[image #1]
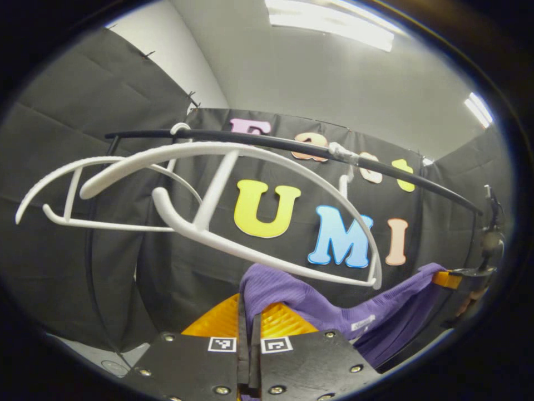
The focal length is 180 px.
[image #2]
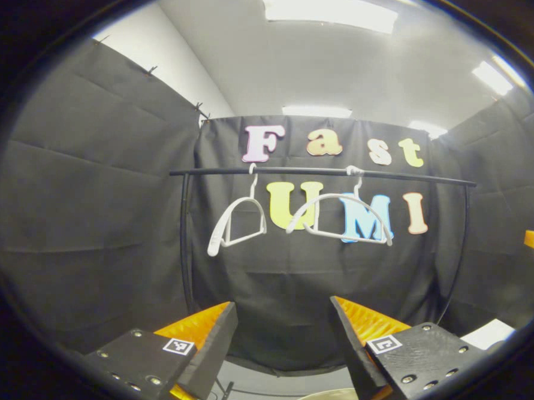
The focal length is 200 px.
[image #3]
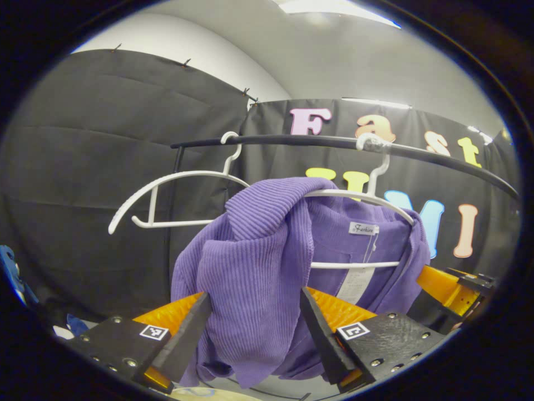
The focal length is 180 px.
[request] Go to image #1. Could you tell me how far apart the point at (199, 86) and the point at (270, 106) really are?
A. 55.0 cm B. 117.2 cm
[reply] B.
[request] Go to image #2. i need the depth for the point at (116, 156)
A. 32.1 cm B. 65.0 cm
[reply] B.
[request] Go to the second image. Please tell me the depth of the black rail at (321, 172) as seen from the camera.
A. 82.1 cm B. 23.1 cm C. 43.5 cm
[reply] C.
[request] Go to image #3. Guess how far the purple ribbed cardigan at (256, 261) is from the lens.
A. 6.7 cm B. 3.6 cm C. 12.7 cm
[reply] C.
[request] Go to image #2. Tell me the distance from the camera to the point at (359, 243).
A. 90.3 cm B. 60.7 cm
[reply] A.
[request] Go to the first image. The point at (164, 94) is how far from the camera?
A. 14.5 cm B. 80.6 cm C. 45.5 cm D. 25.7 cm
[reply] B.
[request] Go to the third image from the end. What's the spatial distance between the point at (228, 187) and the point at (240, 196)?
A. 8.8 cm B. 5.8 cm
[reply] A.
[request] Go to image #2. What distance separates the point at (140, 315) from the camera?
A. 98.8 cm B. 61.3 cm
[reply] B.
